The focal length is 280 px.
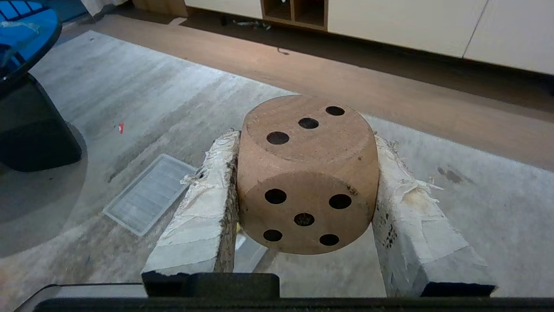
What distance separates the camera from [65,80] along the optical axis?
4.799 feet

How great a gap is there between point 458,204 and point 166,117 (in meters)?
1.101

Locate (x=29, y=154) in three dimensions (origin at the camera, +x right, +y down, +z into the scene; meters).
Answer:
(-0.864, -0.018, 0.967)

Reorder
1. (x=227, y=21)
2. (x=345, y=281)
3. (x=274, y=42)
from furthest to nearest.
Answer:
(x=227, y=21) → (x=274, y=42) → (x=345, y=281)

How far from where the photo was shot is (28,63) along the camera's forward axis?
2.240 ft

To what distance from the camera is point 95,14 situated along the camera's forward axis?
189.8 cm

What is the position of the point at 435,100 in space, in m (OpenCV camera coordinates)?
(0.647, -0.241, 1.133)

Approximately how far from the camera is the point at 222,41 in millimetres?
1586

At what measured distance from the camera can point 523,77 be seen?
114.4 cm

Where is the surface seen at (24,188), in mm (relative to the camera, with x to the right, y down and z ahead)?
(-889, 103, 979)

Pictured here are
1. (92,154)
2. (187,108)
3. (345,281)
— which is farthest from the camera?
(187,108)

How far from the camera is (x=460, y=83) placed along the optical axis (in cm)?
116.2

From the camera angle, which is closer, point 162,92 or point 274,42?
point 162,92

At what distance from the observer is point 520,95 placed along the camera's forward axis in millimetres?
1083

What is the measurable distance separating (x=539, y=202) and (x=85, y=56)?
2.180 meters

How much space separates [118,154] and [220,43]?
0.860m

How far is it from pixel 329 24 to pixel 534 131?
2.955 feet

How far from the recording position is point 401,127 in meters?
1.044

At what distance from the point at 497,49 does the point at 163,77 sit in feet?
4.660

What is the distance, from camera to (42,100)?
0.831 m

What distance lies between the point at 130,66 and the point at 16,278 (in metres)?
1.100

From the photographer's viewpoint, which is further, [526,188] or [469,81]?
[469,81]

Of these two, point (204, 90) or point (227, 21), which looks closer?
point (204, 90)
